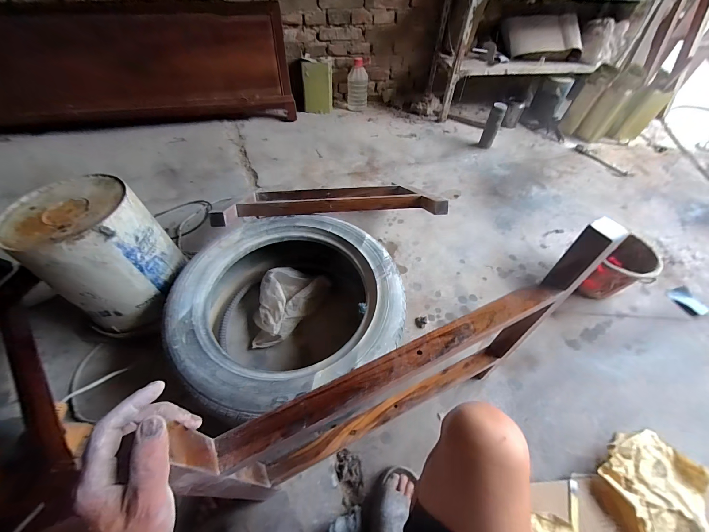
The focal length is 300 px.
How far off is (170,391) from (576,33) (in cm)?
245.0

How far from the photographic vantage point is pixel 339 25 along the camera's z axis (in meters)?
1.492

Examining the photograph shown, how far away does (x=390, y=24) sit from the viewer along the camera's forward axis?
5.028 ft

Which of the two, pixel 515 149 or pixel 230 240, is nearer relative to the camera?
pixel 230 240

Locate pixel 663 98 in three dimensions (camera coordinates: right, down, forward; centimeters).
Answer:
(155.7, -84.4, 150.6)

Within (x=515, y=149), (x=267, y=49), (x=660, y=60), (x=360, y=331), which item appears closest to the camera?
(x=360, y=331)

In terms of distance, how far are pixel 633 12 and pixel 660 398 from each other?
1824mm

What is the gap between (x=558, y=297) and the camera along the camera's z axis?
513 millimetres

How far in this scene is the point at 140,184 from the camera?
1.261 m

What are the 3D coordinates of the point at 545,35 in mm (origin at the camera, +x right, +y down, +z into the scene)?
(963, -1159, 1505)

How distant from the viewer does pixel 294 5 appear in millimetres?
1405

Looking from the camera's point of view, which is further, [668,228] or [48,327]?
[668,228]

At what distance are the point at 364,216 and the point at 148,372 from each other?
0.925 metres

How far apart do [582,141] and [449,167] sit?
81.6 cm

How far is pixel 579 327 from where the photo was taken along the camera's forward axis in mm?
934

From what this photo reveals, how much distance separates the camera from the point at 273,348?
0.872 meters

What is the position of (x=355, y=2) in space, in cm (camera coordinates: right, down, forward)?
(0.5, -126.0, 143.2)

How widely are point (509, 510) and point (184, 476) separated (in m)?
0.336

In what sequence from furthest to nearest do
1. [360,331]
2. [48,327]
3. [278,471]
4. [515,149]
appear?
[515,149]
[48,327]
[360,331]
[278,471]

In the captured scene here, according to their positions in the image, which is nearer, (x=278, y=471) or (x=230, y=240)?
(x=278, y=471)

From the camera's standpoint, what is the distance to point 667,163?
1.524 m

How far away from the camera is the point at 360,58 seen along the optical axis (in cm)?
159.0

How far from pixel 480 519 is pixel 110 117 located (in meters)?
1.904
